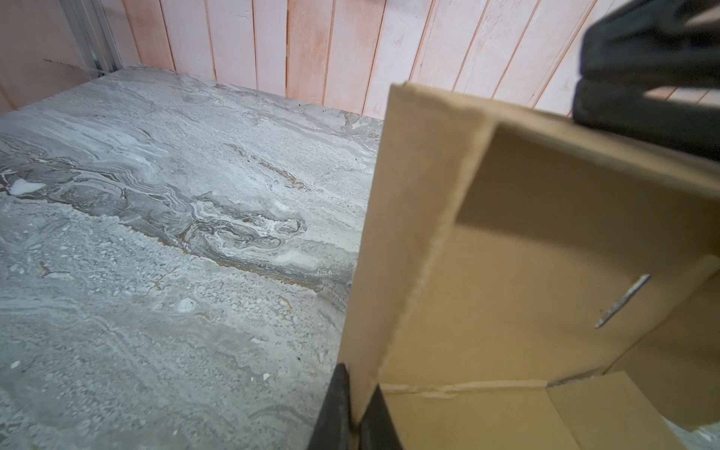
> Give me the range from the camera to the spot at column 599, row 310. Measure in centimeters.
around 15.8 centimeters
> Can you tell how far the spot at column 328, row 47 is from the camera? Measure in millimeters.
around 391 millimeters
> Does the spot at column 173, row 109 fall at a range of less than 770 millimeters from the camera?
yes
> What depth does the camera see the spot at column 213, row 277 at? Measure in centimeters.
around 18.2 centimeters
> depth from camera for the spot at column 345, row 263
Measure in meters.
around 0.214 meters
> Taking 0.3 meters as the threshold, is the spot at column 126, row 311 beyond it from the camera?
no
